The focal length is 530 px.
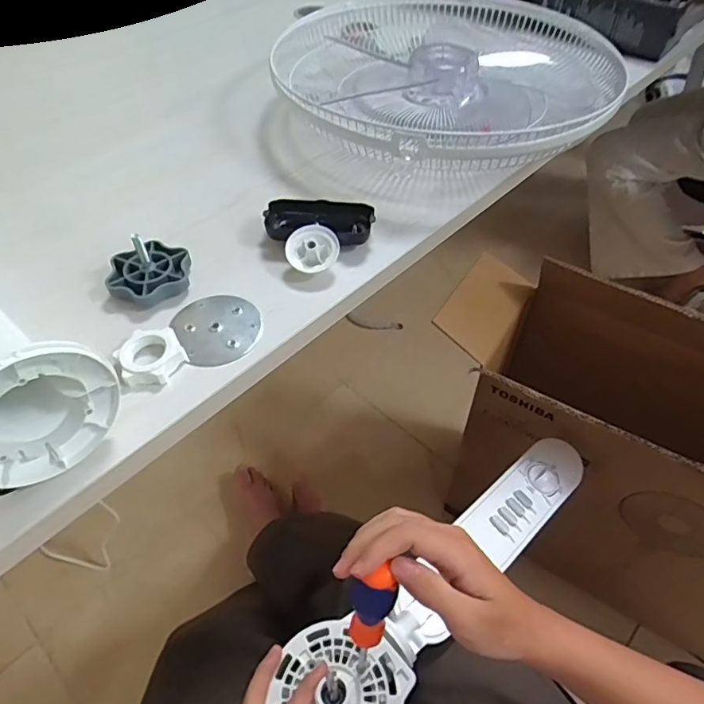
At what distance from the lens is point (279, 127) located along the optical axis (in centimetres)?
71.0

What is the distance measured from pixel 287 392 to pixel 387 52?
81.9 centimetres

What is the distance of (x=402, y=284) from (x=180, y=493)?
29.11 inches

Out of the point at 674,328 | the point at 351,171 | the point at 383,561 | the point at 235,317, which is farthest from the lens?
the point at 674,328

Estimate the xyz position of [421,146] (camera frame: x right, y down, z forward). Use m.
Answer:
(0.072, -0.212, 0.546)

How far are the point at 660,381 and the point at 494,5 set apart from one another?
0.658 metres

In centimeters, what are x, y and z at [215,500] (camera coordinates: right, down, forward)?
(-29.6, 32.2, 116.9)

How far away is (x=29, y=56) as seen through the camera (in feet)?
2.841

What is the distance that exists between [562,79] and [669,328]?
39.2cm

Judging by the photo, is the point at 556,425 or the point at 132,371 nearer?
the point at 132,371

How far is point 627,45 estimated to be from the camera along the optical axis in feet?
2.953

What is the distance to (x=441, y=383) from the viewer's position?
138.9 cm

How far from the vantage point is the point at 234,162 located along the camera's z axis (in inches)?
25.74

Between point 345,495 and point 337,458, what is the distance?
0.088 metres

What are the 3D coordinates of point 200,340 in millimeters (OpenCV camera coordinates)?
(-134, -11, 473)

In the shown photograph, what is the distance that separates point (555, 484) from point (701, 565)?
0.316 meters

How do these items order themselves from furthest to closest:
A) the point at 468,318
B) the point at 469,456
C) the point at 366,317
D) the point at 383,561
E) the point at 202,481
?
the point at 366,317 → the point at 202,481 → the point at 469,456 → the point at 468,318 → the point at 383,561

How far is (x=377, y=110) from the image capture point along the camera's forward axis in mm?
686

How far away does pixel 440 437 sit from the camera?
1.241 m

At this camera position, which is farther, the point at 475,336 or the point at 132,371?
the point at 475,336

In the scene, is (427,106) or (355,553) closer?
(355,553)

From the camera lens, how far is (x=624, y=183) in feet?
4.616

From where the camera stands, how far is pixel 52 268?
0.526 m
